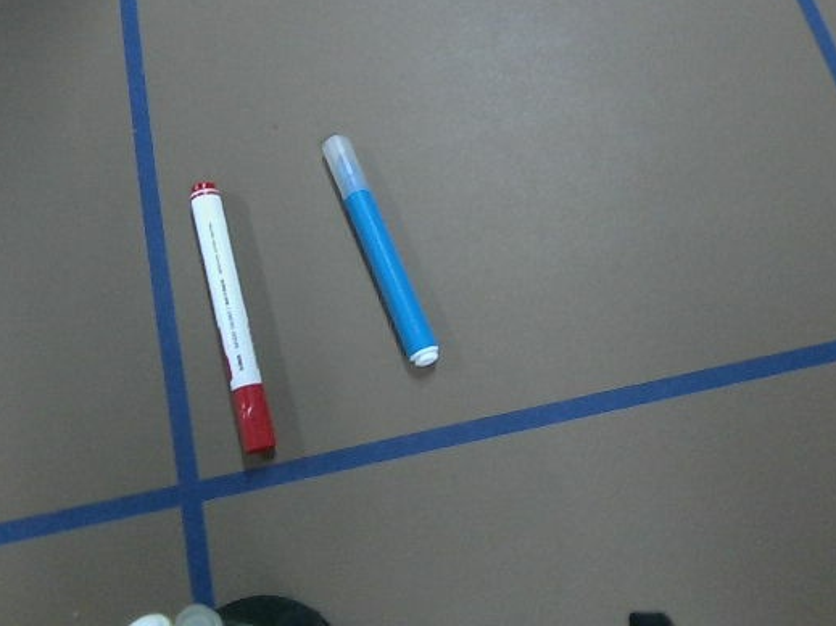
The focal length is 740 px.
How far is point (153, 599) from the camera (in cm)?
33.7
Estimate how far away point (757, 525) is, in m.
0.345
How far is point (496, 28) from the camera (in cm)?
43.8
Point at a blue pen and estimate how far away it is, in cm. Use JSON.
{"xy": [419, 345], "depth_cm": 36.2}
